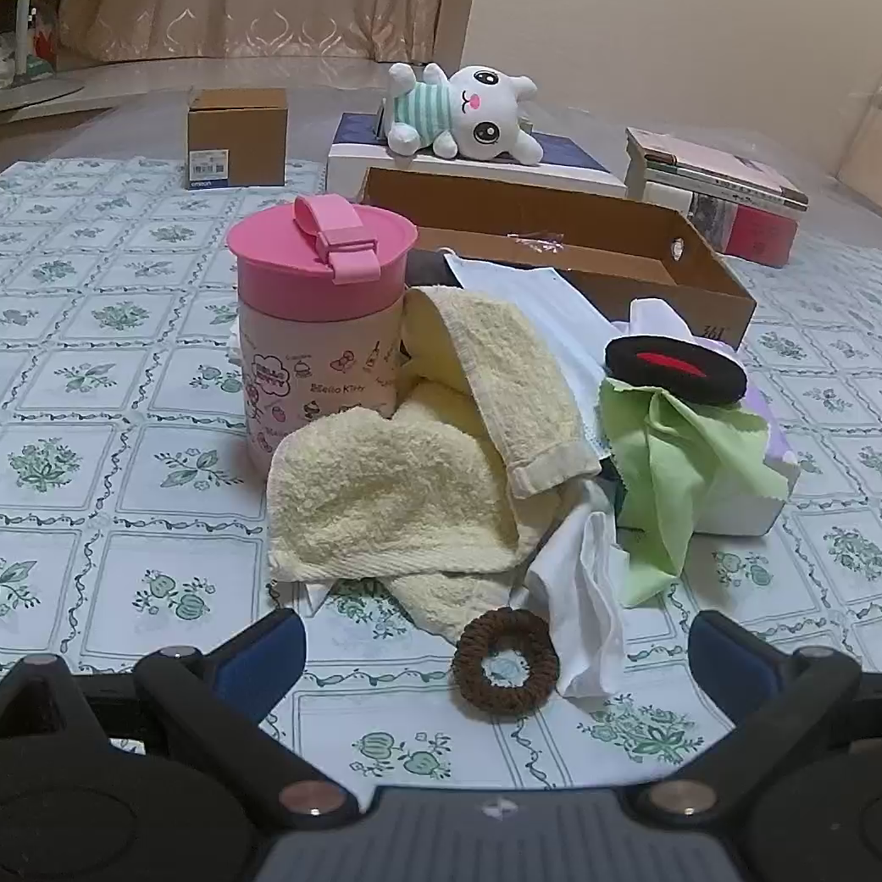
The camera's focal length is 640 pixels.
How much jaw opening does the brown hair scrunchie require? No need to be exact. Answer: 46 millimetres.
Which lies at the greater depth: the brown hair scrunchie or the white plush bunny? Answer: The white plush bunny.
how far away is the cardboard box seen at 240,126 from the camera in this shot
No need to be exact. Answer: 625 millimetres.
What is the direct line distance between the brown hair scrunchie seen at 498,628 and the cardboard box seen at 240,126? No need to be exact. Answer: 662 millimetres.
